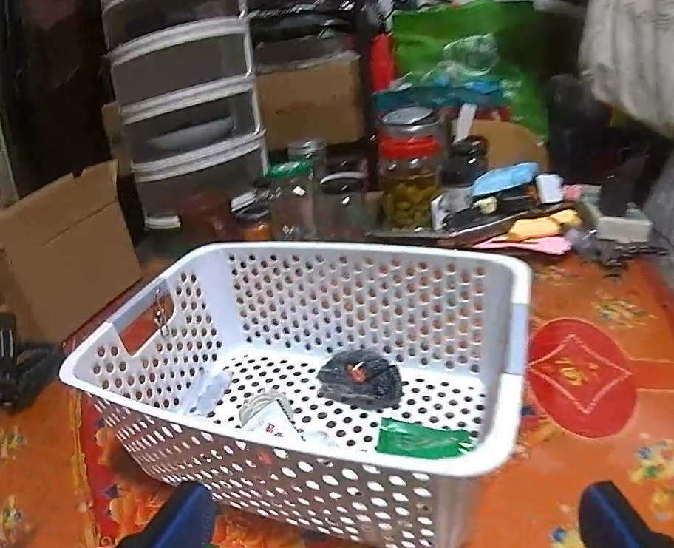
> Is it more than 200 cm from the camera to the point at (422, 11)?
No
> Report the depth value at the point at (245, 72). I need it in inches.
It's roughly 27.2 in from the lens.
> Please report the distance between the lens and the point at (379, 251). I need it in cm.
The camera is 37.5 cm from the point at (379, 251).
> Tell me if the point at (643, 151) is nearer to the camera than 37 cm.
No
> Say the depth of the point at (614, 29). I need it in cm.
Around 62.0 cm.
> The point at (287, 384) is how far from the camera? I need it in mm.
It's about 414 mm away.
